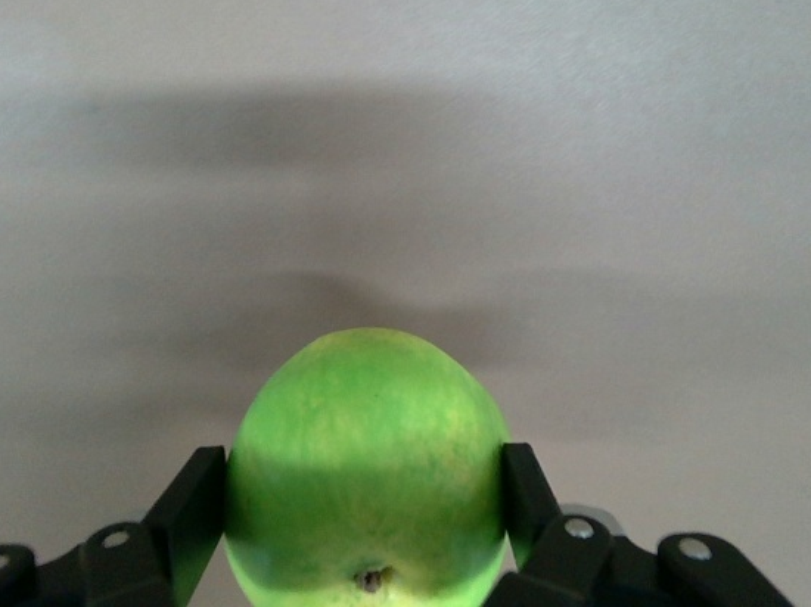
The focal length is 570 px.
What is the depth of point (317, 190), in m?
0.23
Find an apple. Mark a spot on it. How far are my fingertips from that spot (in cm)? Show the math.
Where the fingertips would meet: at (364, 463), depth ≈ 16.4 cm
Apple: at (363, 460), depth ≈ 13.1 cm
Forward = object depth − fingertip depth = 13.1 − 16.4 = -3.3 cm
Right of the fingertips ≈ 0.2 cm
Down from the fingertips ≈ -1.3 cm
Total distance = √(forward² + right² + down²) = √((-3.3)² + 0.2² + (-1.3)²) = 3.6 cm
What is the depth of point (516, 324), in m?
0.24
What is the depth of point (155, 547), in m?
0.11
